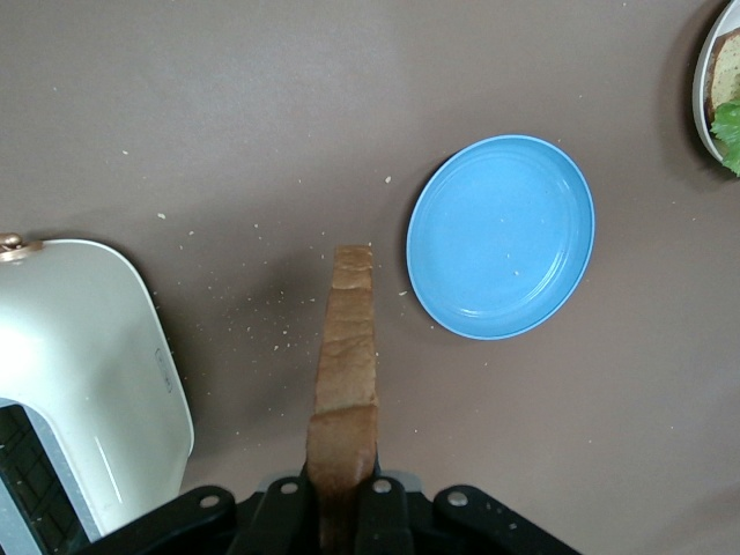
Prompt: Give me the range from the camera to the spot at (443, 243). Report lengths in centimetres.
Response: 43.1 cm from the camera.

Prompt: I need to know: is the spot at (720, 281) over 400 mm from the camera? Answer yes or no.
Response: Yes.

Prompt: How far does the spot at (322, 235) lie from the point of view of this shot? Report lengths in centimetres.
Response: Approximately 40.7 cm.

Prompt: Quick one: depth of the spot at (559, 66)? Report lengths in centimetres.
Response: Depth: 41.7 cm.

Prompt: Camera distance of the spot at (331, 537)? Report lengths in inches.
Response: Approximately 4.5 in.

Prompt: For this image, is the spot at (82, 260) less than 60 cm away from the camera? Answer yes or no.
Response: Yes.

